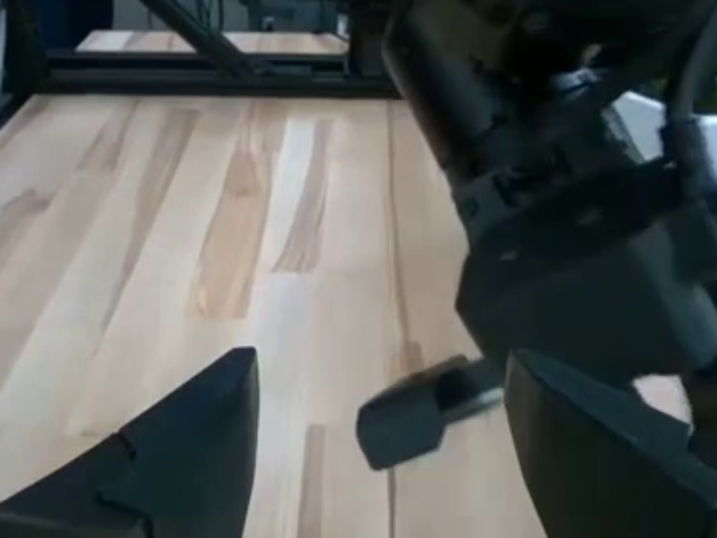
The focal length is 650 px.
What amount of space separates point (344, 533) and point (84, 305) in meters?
0.232

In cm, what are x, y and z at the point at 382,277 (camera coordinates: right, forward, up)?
(1.6, 45.0, -0.5)

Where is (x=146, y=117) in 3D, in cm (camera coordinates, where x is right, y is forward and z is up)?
(-20.8, 62.9, 14.9)

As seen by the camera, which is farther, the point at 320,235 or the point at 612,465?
the point at 320,235

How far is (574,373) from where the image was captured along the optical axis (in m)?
0.097

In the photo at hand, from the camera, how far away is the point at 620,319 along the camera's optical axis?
0.137 m

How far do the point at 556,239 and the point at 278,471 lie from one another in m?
0.227

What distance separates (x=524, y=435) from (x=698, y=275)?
0.057 m

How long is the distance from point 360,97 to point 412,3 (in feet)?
1.572

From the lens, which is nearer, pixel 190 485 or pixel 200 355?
pixel 190 485

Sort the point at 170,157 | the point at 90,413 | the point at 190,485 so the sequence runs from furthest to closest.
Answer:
the point at 170,157 > the point at 90,413 > the point at 190,485

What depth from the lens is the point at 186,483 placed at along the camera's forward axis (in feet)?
0.215

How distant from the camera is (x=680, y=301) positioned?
0.434 feet

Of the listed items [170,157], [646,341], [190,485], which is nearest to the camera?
[190,485]

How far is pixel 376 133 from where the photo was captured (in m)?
0.611

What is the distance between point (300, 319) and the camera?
41.6 cm

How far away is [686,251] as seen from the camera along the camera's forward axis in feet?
0.426

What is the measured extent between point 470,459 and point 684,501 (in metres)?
0.285

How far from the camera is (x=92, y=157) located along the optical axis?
56.9 centimetres

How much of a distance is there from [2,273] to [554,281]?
1.368 feet

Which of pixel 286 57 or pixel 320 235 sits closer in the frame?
pixel 320 235

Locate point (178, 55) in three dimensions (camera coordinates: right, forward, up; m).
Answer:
(-0.193, 0.686, 0.228)

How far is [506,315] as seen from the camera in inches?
5.91
